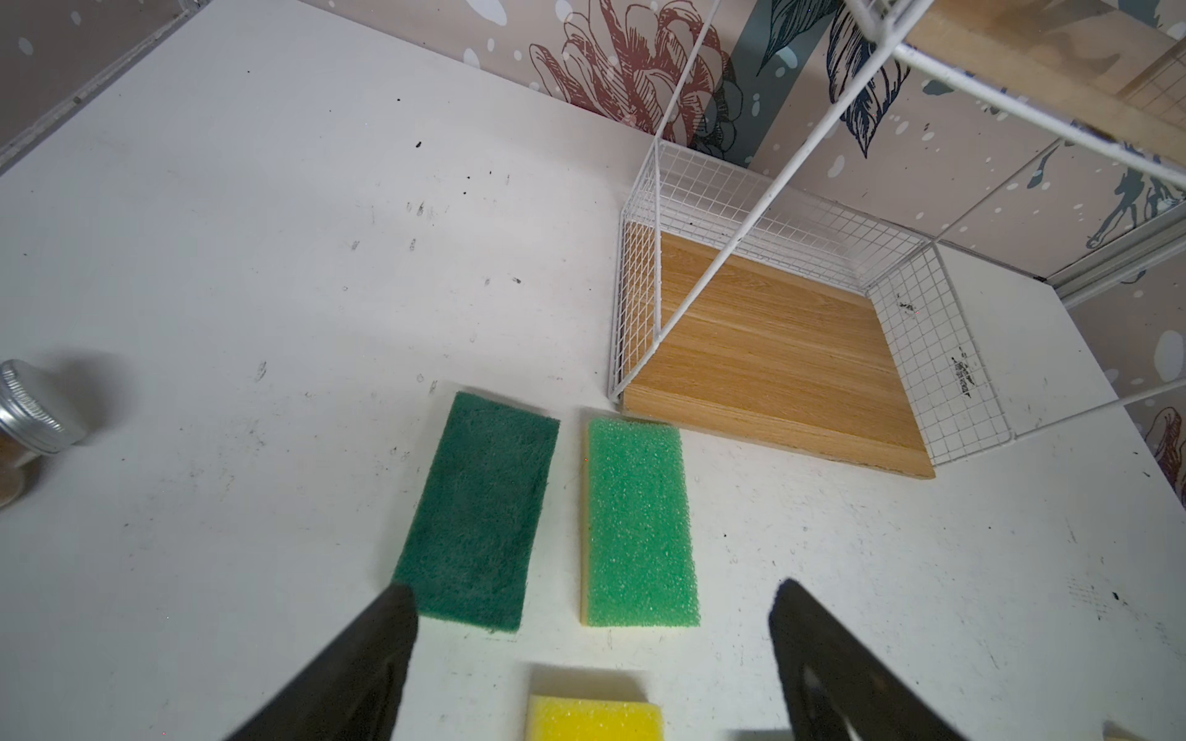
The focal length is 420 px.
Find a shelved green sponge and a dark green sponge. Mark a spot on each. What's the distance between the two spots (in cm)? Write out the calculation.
Shelved green sponge: at (640, 569), depth ≈ 24.7 cm
Dark green sponge: at (467, 546), depth ≈ 22.4 cm
Difference in the image plane ≈ 9.8 cm
Depth difference = 24.7 - 22.4 = 2.3 cm
Total distance = √(difference in the image plane² + depth difference²) = √(9.8² + 2.3²) = 10.1 cm
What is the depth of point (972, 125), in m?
0.51
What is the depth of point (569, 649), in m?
0.23
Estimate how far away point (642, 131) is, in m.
0.50
